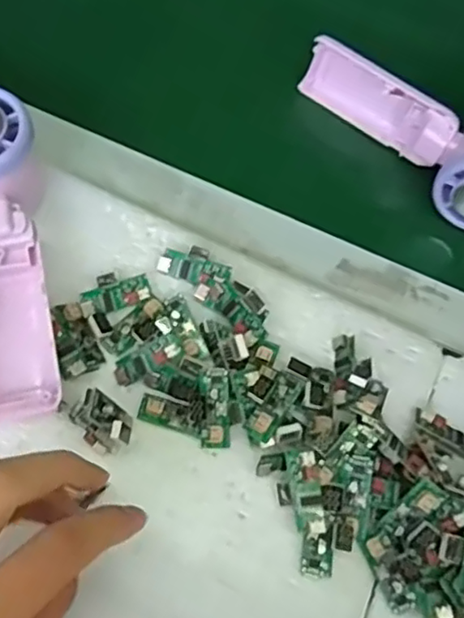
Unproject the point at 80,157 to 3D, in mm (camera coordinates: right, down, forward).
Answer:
(-94, -93, 387)

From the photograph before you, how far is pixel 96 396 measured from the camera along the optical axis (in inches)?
11.14

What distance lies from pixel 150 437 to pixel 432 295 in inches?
7.71

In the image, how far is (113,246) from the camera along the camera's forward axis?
0.357 m

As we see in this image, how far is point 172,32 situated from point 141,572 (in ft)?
2.243

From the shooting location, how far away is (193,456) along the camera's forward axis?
314 mm

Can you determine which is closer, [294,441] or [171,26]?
[294,441]

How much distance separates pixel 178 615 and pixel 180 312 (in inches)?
5.85

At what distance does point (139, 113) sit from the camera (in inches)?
32.30

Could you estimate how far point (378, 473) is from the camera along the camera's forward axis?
322mm

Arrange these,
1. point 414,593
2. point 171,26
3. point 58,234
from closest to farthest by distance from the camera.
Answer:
point 414,593, point 58,234, point 171,26

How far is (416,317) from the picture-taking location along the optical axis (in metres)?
0.392

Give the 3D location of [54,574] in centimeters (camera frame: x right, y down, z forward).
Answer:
(-6.0, 9.0, 20.7)

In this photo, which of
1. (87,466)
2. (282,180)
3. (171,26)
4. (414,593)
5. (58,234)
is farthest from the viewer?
(282,180)

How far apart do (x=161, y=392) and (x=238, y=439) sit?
0.046 metres

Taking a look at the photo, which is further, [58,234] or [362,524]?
[58,234]

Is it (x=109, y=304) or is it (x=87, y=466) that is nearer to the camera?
(x=87, y=466)

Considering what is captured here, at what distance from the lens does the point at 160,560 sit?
29.0cm

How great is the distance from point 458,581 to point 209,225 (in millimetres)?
230

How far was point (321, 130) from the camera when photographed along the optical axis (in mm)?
855

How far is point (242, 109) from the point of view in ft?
2.783

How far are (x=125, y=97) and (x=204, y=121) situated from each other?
10.7 cm

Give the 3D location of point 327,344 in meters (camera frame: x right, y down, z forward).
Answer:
(0.051, 0.020, 0.355)
